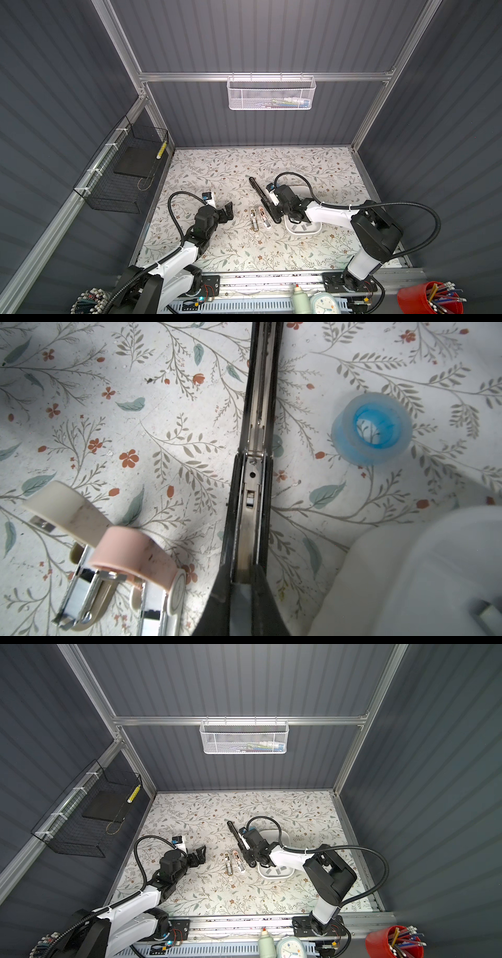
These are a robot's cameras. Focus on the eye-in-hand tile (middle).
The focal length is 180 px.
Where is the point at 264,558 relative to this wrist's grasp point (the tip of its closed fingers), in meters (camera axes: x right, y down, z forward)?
(0.016, 0.000, 0.018)

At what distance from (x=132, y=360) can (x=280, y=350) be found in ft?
0.486

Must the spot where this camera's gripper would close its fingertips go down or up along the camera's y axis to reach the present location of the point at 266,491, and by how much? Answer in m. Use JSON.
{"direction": "up", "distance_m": 0.039}

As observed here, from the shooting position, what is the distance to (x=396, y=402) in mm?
134

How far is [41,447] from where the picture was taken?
163 mm

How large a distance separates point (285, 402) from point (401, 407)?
0.087 m

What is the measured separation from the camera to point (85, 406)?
16.9 cm

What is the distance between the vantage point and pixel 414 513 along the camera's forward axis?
13.7cm

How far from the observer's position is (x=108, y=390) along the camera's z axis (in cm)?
17.1

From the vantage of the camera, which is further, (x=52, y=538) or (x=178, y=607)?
(x=52, y=538)

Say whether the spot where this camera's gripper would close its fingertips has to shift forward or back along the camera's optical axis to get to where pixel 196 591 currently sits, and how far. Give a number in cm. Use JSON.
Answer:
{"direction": "forward", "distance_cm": 3.9}

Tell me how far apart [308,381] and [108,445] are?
0.191 metres

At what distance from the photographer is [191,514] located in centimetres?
14.4

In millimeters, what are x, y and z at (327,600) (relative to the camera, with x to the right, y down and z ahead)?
(62, 86, 128)

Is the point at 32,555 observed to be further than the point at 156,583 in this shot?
Yes

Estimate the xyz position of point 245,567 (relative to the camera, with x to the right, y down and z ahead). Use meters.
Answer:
(0.002, 0.052, 0.104)

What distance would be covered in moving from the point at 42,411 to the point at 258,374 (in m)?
0.209

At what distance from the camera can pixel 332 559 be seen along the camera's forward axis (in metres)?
0.133

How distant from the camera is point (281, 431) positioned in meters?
0.155

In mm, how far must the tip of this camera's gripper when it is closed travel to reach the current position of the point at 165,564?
44

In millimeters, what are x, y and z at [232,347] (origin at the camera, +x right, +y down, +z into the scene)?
(-10, -118, 174)

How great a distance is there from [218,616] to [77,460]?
0.181m

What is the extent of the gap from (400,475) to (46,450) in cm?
31.0

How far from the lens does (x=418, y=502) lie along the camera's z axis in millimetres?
138

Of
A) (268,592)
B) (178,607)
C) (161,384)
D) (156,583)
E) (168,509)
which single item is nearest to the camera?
(268,592)

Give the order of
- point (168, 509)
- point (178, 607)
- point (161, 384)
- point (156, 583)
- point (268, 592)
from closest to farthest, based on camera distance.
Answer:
point (268, 592), point (156, 583), point (178, 607), point (168, 509), point (161, 384)

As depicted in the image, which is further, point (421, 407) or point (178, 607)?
point (421, 407)
